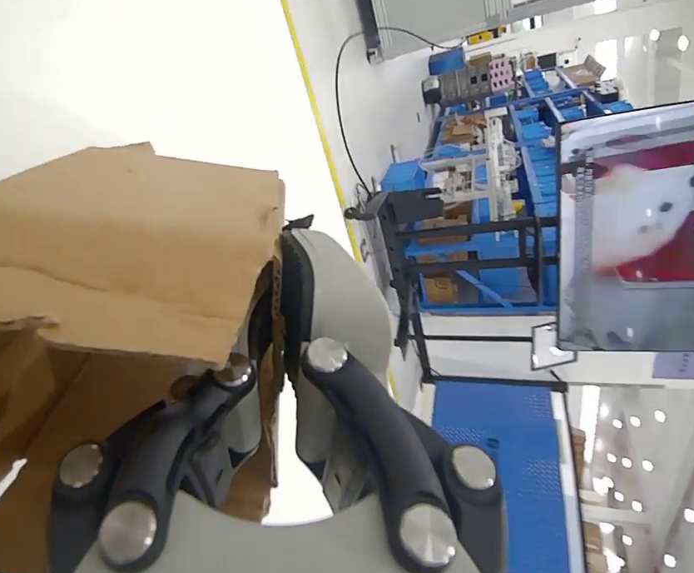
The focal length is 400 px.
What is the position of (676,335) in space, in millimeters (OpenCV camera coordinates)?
(1878, 279, 2482)

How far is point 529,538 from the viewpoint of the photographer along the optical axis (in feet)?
9.082

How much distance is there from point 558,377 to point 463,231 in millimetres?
1914

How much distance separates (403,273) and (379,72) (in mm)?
1658

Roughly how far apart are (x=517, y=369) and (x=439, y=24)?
2.785 m

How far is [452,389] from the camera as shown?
377.5 cm

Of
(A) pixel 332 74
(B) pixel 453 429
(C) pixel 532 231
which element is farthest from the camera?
(B) pixel 453 429

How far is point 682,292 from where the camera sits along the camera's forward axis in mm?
2316

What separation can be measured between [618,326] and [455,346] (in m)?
1.386

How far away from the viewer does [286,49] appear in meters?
1.647

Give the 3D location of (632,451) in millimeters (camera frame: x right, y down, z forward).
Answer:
(3522, 2051, 5410)

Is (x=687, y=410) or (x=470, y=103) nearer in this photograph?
(x=687, y=410)

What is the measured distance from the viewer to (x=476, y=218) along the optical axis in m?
2.938

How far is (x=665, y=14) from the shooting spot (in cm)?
482.0

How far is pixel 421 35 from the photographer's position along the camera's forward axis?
2.744 metres

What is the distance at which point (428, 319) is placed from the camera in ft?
11.569

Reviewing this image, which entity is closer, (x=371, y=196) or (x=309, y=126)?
(x=309, y=126)

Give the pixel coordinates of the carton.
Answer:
(69, 268)
